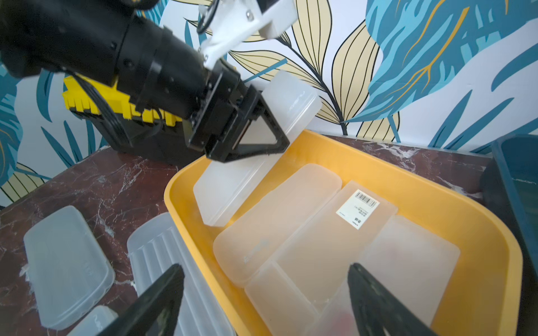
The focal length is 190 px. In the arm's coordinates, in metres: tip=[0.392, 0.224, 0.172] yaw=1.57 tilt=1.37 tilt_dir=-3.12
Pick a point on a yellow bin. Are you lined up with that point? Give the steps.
Yellow bin: pixel (479, 305)
Where the gripper would land if it went straight down: below the picture
Gap right in the picture ≈ 0.163 m
Gap up in the picture ≈ 0.013 m
Picture right, in the arm's axes = (cos(yaw), sin(yaw)) = (cos(1.57), sin(1.57)) = (0.001, 1.000)
Picture up, in the arm's axes = (-sin(yaw), cos(yaw)) = (-1.000, 0.001)
Move = gap right × picture right + gap up × picture up = 0.163 × (0.001, 1.000) + 0.013 × (-1.000, 0.001) = (-0.013, 0.163) m
New position = tip + move = (0.392, 0.224) + (-0.013, 0.163) = (0.379, 0.387) m
Distance to move = √((-0.013)² + 0.163²) = 0.164 m
Lined up (within 0.02 m)? 0.164 ≥ 0.02, so no
